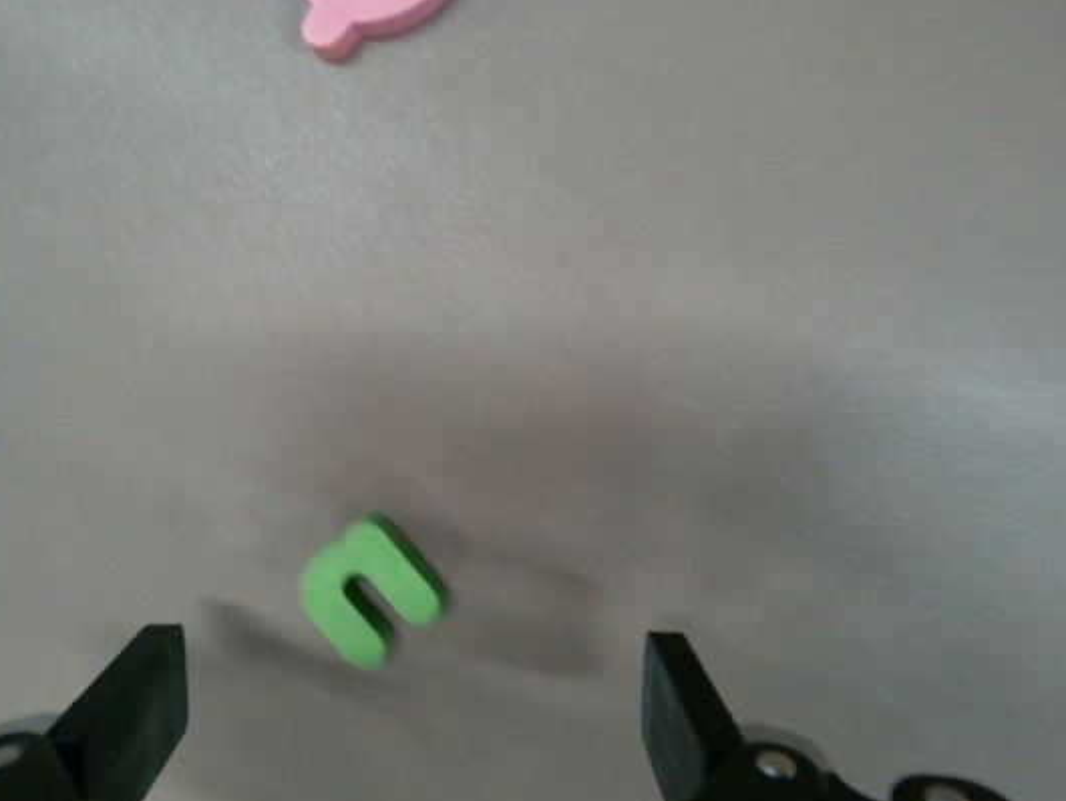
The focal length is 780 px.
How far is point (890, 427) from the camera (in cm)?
15.6
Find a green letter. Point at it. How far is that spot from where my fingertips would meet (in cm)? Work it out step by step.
Where the fingertips would meet: at (416, 667), depth ~ 16.4 cm
Green letter: at (393, 562), depth ~ 15.4 cm
Ahead = object depth - fingertip depth = 15.4 - 16.4 = -1.0 cm
Right of the fingertips ~ -0.4 cm
Down from the fingertips ~ -2.5 cm
Distance = sqrt(ahead**2 + right**2 + down**2) = sqrt((-1.0)**2 + (-0.4)**2 + (-2.5)**2) = 2.7 cm
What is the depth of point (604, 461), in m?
0.16
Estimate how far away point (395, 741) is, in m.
0.17
